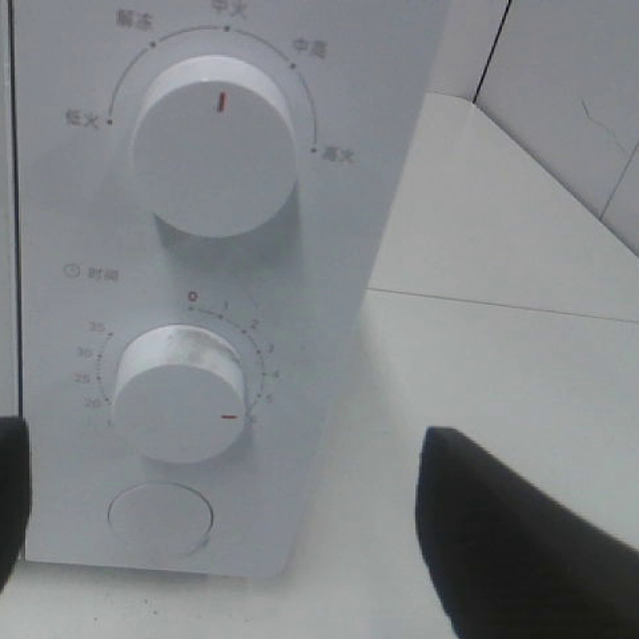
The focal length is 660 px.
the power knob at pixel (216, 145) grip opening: 3 centimeters
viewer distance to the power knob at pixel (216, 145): 14 centimeters
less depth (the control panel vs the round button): the control panel
